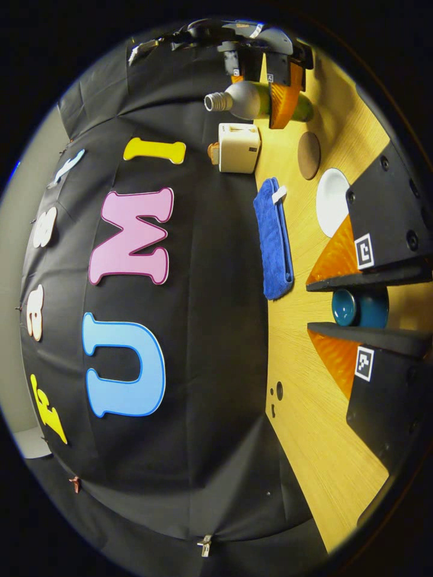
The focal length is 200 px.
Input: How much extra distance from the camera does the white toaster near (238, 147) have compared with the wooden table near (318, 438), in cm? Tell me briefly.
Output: 38.1 cm.
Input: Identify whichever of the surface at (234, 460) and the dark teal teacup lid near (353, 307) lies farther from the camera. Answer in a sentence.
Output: The more distant is the surface at (234, 460).
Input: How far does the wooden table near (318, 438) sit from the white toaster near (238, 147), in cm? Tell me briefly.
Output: Best guess: 88.0 cm.
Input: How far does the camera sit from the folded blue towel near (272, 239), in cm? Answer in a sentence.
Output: It's roughly 48.8 cm from the lens.
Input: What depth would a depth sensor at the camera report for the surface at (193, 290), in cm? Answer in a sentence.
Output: It's 57.6 cm away.
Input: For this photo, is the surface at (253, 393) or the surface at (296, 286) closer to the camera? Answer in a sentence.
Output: The surface at (296, 286) is nearer the lens.
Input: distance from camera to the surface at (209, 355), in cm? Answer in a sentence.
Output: The depth is 54.4 cm.
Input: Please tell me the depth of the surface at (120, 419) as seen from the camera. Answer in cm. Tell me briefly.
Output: Approximately 41.6 cm.
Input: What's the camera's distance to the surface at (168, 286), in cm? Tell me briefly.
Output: Maybe 55.8 cm.
